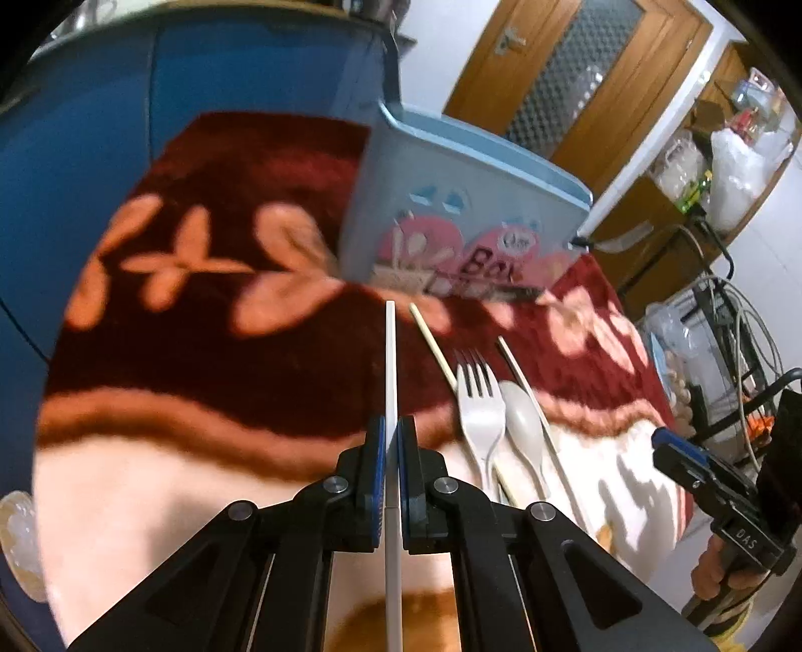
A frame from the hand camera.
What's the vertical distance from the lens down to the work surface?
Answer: It's 0.144 m up.
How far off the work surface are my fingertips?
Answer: I'd estimate 0.022 m.
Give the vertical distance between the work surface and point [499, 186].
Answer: It's 0.090 m up.
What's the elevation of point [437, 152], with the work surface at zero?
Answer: Its height is 0.096 m.
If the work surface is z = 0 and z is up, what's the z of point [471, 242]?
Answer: It's 0.047 m up.
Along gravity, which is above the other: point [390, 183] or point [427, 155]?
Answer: It's point [427, 155].
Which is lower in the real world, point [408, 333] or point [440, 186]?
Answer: It's point [408, 333].
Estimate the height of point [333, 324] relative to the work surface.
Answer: Its height is 0.000 m.
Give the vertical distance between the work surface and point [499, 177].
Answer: It's 0.095 m up.
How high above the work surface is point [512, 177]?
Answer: It's 0.099 m up.
